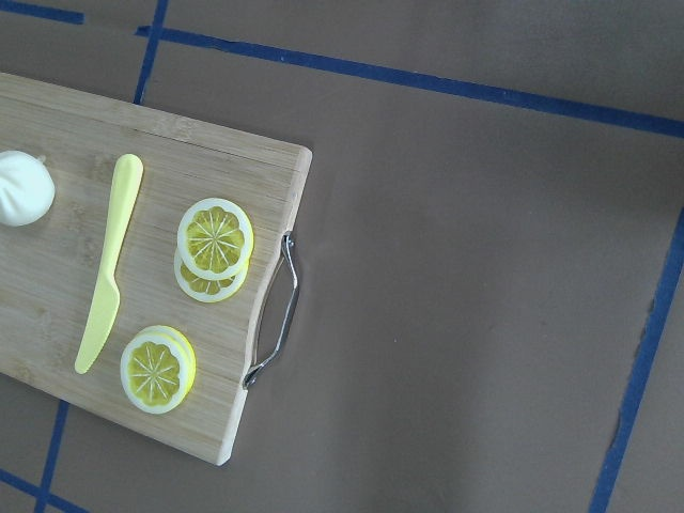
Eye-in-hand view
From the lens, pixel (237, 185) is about 35.8 cm away.
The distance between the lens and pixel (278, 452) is 36.5 cm.
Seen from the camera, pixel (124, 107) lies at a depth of 38.2 cm.
